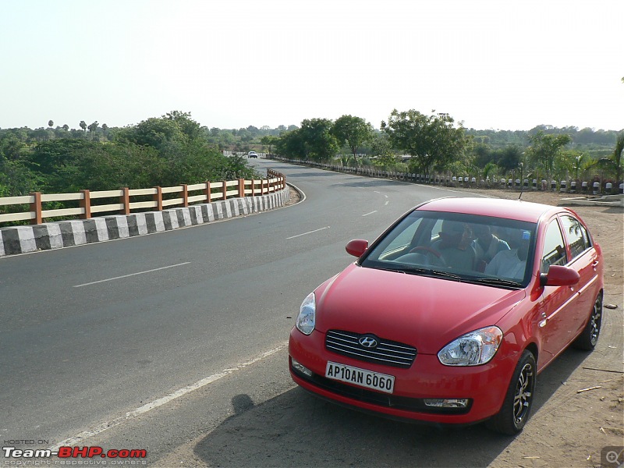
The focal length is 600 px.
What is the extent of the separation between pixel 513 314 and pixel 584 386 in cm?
176

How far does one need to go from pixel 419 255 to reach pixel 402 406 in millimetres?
1847

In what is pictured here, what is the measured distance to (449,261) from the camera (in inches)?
216

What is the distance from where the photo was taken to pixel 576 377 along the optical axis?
593 cm

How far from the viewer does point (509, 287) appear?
4.93 metres

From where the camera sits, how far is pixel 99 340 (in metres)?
6.78

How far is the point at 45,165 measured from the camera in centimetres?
5606

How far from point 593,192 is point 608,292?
31157 millimetres

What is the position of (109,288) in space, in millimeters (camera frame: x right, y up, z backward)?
(-3296, -883, -9727)

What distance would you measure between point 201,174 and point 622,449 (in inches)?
928

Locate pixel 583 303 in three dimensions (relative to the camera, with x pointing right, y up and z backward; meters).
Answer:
(2.80, -0.71, -6.17)

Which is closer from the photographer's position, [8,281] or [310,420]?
[310,420]

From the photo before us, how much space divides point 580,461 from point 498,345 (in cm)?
99

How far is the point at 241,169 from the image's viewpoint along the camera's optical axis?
3412 centimetres

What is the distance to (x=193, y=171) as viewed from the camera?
2558 centimetres

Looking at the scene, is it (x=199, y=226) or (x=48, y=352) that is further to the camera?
(x=199, y=226)

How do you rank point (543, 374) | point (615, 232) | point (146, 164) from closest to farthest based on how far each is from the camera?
point (543, 374), point (615, 232), point (146, 164)

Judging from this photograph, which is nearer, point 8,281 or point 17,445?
point 17,445

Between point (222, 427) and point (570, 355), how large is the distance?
13.6 ft

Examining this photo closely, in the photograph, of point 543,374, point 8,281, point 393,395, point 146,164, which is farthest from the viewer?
point 146,164

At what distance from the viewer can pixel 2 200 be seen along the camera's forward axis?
13.7m

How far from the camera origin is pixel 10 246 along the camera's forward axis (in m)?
13.8

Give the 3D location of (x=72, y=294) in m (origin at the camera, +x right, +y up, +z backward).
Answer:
(-3.71, -0.93, -9.23)
